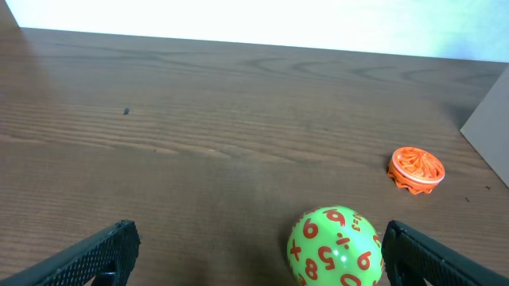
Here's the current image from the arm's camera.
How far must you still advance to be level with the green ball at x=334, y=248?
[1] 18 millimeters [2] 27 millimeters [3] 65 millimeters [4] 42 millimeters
[4]
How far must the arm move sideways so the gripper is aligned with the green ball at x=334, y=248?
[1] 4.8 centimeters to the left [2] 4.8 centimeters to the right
[2]
